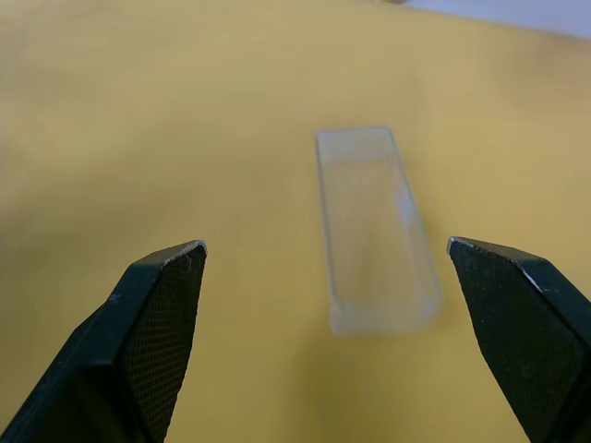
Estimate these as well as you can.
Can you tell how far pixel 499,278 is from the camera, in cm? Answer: 7.8 centimeters
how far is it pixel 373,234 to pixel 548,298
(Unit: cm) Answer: 9.7 centimeters
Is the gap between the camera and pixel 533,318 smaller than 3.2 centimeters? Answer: no
